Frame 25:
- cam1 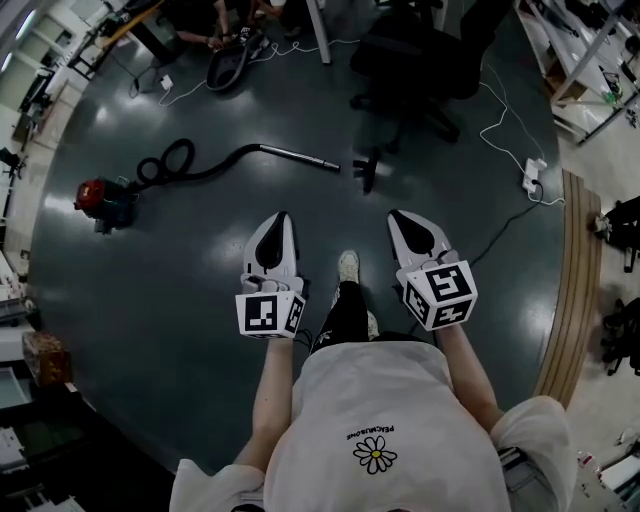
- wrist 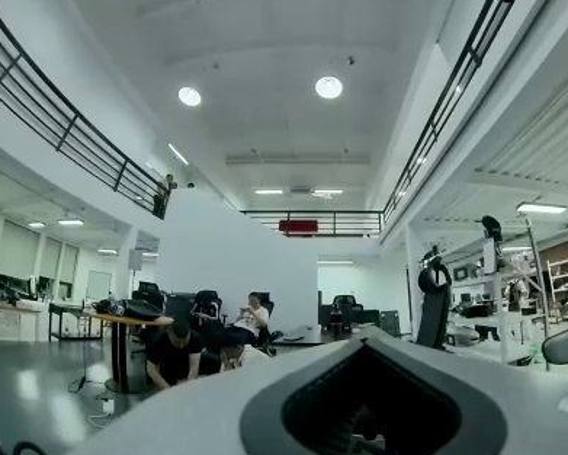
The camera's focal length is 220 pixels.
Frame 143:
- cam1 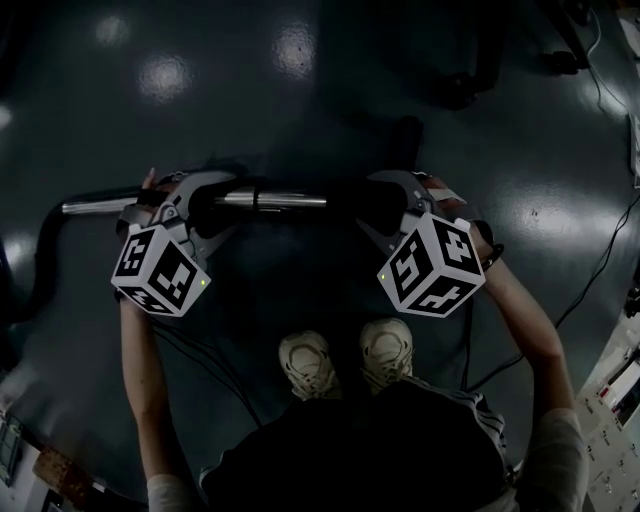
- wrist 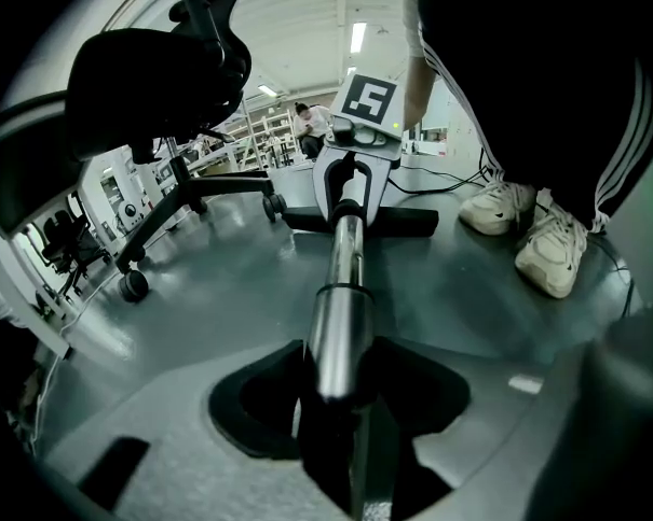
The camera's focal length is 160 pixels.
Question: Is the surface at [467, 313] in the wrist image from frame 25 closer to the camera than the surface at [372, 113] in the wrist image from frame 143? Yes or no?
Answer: No

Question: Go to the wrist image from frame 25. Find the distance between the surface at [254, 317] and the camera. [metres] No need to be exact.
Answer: Approx. 3.3 m

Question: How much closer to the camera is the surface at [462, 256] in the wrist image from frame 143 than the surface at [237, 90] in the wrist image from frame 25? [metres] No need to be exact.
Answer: 5.3 m

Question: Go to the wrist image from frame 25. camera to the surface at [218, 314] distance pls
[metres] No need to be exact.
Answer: Approx. 4.0 m

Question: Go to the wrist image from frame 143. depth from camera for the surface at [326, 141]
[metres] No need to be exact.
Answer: Approx. 0.2 m

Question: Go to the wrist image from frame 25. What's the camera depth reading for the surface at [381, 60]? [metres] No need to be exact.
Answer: Approx. 3.9 m

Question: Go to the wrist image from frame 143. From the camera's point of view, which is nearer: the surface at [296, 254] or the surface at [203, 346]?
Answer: The surface at [203, 346]

